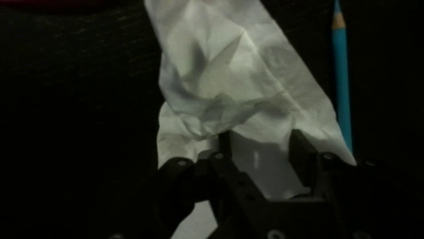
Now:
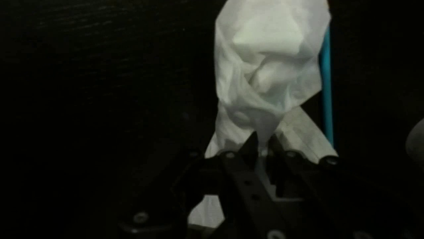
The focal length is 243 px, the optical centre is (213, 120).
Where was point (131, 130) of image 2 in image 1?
[115, 180]
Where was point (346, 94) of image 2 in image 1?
[367, 121]
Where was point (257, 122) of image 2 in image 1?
moved
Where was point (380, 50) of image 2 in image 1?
[411, 68]
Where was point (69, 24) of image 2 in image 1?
[19, 75]
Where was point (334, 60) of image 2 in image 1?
[352, 85]
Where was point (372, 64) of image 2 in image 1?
[401, 86]
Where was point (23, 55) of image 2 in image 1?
out of view
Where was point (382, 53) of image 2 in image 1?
[413, 71]
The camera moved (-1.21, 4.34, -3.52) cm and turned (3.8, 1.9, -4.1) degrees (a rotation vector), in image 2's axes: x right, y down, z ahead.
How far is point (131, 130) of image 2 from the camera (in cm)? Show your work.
In image 1: (115, 180)
Lens distortion: small
Corrected for the turn = (115, 180) rotated by (-3.8, -1.9, 4.1) degrees = (99, 191)
Disparity in y = 191 - 130 = 61 px
Pixels from centre = 191 - 120 = 71 px
Depth = (focal length * move down - pixels from centre * move ahead) / disparity = (243 * 4.34 - 71 * (-3.52)) / 61 = (1054.62 - (-249.92)) / 61 = 1304.54 / 61 = 21.4 cm
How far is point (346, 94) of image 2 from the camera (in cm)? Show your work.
In image 1: (367, 121)
Lens distortion: small
Corrected for the turn = (367, 121) rotated by (-3.8, -1.9, 4.1) degrees = (355, 148)
Disparity in y = 148 - 94 = 54 px
Pixels from centre = 148 - 120 = 28 px
Depth = (focal length * move down - pixels from centre * move ahead) / disparity = (243 * 4.34 - 28 * (-3.52)) / 54 = (1054.62 - (-98.56)) / 54 = 1153.18 / 54 = 21.4 cm
